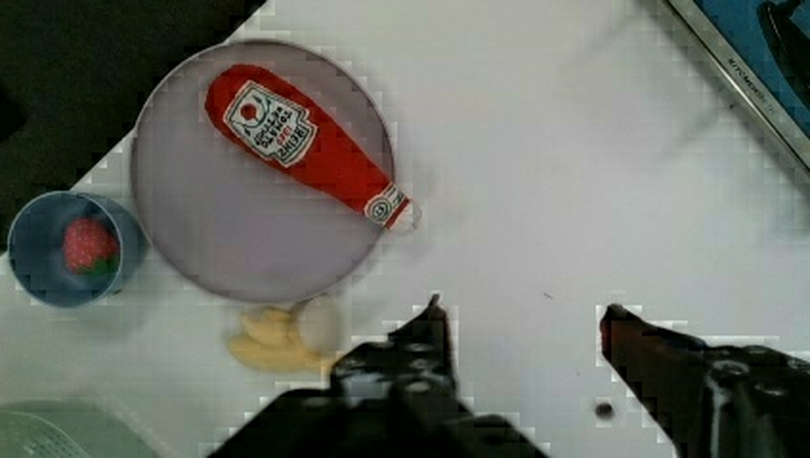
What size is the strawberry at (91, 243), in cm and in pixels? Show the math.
Physical size ≈ 5.1 cm
Edge pixels: (91, 220), (91, 273)
Size in the image = 273 - 220 = 53 px
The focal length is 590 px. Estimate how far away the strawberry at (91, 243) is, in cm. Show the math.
Depth = focal length · physical size / size in the image = 590 · 5.1 / 53 = 56.8 cm
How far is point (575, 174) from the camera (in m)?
0.592
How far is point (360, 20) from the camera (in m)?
0.591
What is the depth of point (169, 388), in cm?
58.9
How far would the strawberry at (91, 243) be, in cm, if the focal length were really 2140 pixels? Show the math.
Depth = focal length · physical size / size in the image = 2140 · 5.1 / 53 = 205.9 cm
